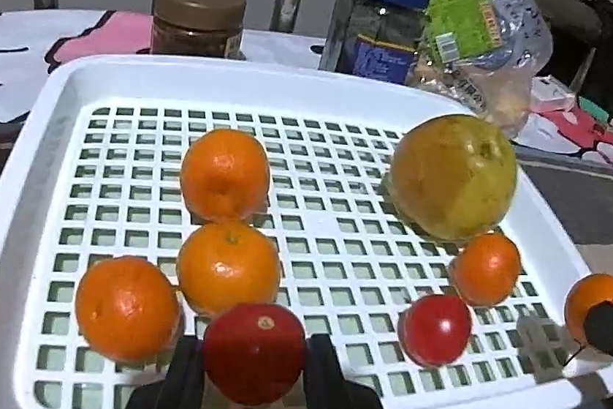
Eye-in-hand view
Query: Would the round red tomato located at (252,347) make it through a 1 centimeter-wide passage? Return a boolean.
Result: False
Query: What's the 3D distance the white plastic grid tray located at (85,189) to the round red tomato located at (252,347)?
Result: 15.3 centimeters
